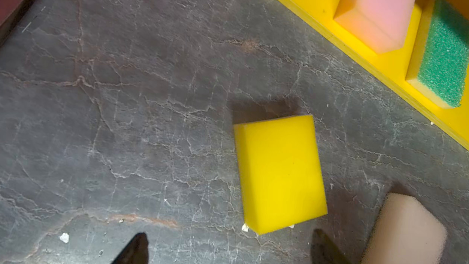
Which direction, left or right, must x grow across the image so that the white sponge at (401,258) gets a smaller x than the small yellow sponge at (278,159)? Left.
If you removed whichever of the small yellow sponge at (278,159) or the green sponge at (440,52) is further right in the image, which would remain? The small yellow sponge.
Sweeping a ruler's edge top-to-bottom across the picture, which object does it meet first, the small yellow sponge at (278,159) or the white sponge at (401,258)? The small yellow sponge.
